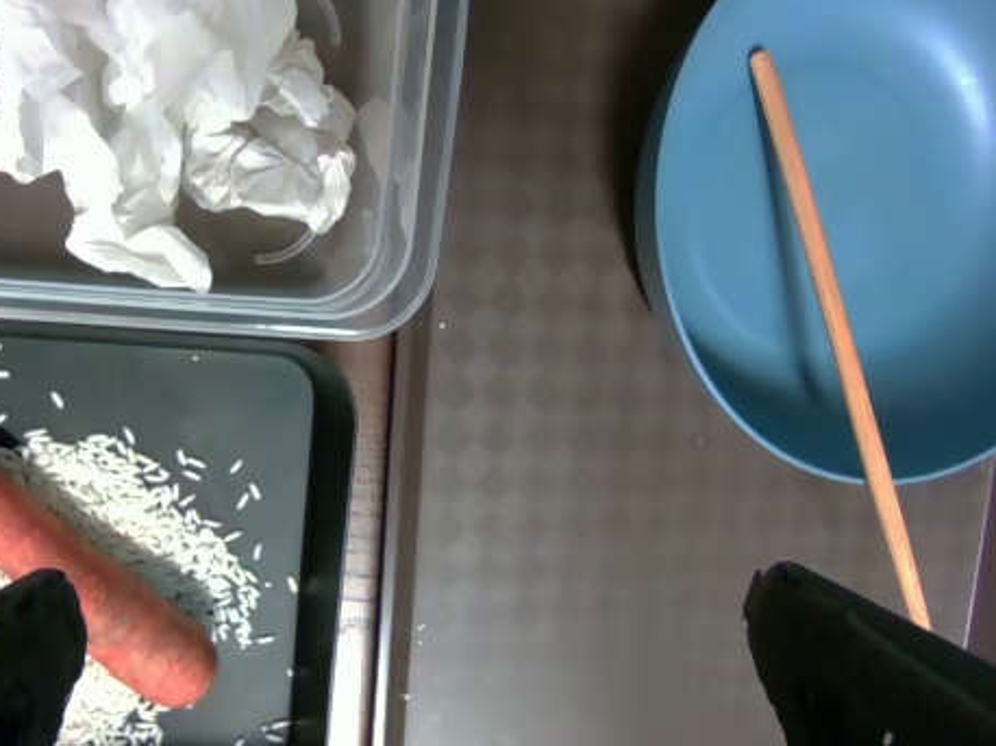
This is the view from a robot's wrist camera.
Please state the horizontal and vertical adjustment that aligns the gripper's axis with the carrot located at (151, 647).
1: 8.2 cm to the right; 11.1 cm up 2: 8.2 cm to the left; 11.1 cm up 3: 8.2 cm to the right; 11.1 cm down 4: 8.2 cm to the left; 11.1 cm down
4

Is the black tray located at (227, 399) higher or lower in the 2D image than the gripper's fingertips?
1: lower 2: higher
2

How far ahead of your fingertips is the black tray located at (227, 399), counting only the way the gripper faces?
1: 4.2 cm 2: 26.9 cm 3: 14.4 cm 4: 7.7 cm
3

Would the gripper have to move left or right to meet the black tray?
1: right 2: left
2

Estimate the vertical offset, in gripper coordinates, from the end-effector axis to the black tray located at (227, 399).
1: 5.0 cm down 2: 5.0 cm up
1

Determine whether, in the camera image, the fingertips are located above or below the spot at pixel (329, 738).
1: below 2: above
2

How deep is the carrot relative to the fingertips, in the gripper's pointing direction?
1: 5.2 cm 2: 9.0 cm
2

